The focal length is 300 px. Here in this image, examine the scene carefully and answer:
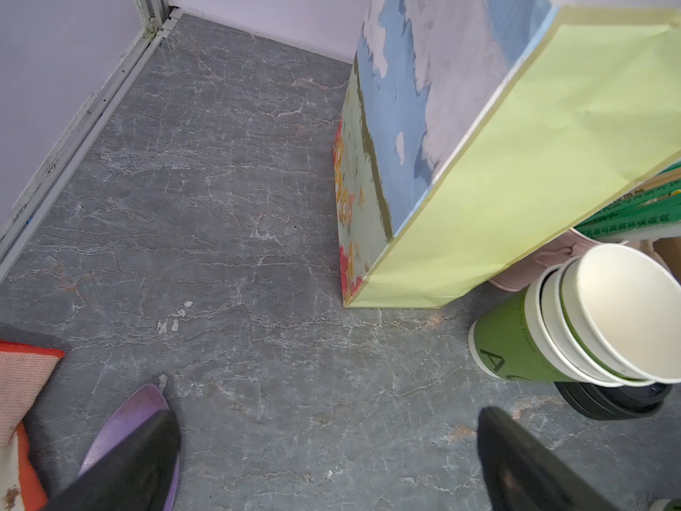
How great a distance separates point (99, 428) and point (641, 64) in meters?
0.377

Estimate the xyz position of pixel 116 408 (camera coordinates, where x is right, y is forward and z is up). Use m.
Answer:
(-0.187, 0.242, -0.119)

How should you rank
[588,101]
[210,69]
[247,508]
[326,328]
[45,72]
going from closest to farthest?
[588,101] < [247,508] < [326,328] < [45,72] < [210,69]

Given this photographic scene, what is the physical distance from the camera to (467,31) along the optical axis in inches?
4.81

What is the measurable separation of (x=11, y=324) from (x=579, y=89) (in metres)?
0.412

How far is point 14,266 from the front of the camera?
26.6 cm

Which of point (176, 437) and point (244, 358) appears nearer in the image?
point (176, 437)

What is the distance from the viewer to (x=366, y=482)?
263 mm

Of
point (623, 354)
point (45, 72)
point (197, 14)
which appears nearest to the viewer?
point (623, 354)

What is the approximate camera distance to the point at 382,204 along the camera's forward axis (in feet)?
0.676

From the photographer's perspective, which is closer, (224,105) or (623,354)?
(623,354)

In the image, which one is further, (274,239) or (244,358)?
(274,239)

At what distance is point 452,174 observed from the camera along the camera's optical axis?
143mm

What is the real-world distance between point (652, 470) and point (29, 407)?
0.568 m

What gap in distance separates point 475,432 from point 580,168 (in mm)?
246

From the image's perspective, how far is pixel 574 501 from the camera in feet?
0.209

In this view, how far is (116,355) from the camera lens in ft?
0.843

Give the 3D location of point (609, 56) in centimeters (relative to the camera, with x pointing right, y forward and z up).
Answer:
(8.8, 10.7, 6.1)

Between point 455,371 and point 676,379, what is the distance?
15.6cm

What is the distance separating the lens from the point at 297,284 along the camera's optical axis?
320mm

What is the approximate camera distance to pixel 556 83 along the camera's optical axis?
11.1cm

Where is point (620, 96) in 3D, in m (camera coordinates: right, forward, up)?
(0.107, 0.125, 0.057)

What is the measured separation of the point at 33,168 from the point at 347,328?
408mm
